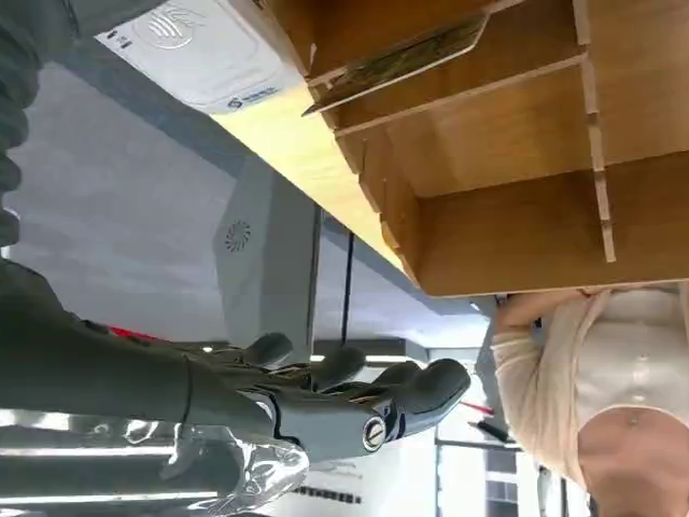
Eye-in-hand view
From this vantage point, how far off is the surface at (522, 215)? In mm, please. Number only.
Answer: 253
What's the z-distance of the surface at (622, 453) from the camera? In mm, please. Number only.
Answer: 799
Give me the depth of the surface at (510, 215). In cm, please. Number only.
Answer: 25.6
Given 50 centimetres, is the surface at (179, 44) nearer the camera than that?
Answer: Yes.
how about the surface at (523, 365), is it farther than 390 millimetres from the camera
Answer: Yes.
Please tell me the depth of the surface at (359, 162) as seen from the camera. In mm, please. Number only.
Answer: 218
